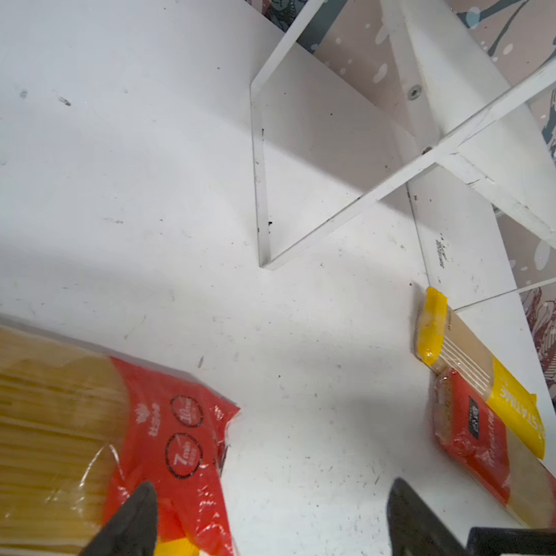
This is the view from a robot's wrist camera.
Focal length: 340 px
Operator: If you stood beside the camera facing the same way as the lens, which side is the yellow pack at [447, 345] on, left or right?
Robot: right
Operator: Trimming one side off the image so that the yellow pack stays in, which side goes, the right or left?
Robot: left
